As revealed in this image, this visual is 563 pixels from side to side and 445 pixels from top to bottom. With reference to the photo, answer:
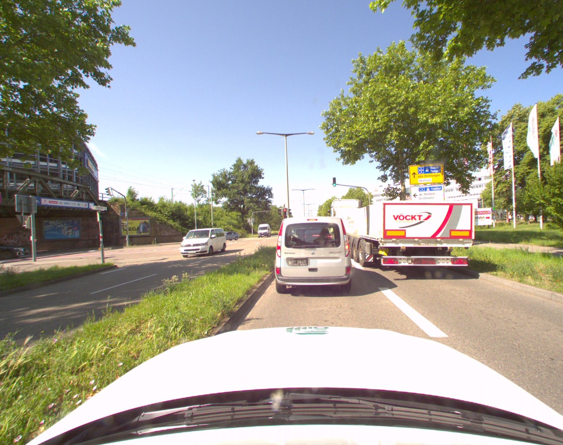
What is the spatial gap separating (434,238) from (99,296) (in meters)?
8.89

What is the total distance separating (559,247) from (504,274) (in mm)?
9666

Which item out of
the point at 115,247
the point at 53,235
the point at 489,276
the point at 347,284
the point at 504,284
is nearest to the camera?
the point at 347,284

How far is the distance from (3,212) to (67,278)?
117 ft

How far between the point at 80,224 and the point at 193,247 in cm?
2987

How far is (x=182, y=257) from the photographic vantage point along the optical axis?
1874cm

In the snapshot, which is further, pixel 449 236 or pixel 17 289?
pixel 17 289

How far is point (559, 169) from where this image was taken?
1289 centimetres

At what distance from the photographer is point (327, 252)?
226 inches

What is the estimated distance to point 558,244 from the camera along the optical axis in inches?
503

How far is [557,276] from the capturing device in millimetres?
5554

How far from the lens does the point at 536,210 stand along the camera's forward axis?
49.9 ft

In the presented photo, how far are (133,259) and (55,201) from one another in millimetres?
21791

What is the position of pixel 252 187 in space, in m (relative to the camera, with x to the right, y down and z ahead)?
(-7.52, -9.22, 72.39)

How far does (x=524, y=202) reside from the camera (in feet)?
51.8

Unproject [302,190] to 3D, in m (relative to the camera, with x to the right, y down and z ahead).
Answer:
(5.08, -7.21, 60.43)

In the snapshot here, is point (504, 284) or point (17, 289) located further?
point (17, 289)

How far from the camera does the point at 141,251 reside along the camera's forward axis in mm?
27770

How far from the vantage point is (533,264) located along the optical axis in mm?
7540

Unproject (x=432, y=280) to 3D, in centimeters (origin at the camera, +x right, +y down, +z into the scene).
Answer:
(415, 157, 688)

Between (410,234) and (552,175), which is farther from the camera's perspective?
(552,175)

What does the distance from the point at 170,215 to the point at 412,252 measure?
44027mm

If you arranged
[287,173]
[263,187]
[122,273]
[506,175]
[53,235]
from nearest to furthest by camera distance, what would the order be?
[122,273]
[287,173]
[53,235]
[506,175]
[263,187]
